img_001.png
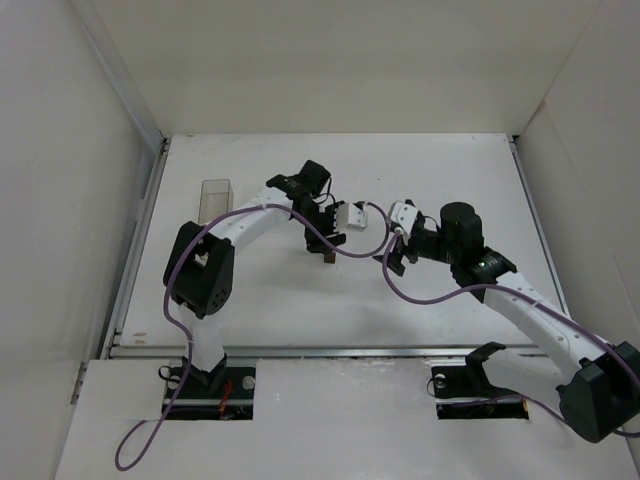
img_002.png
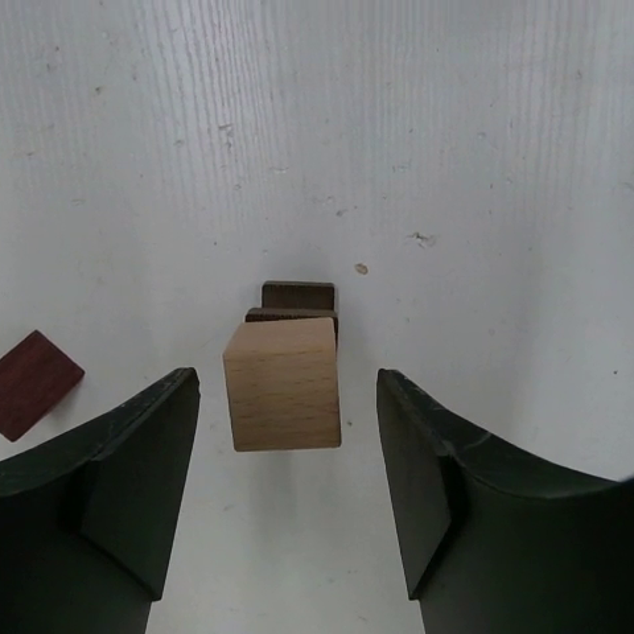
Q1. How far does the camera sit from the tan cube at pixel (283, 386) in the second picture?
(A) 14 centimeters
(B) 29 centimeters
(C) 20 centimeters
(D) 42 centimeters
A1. A

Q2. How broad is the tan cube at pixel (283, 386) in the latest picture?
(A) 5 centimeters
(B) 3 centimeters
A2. B

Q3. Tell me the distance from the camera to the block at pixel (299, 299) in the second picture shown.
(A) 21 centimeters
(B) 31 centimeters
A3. A

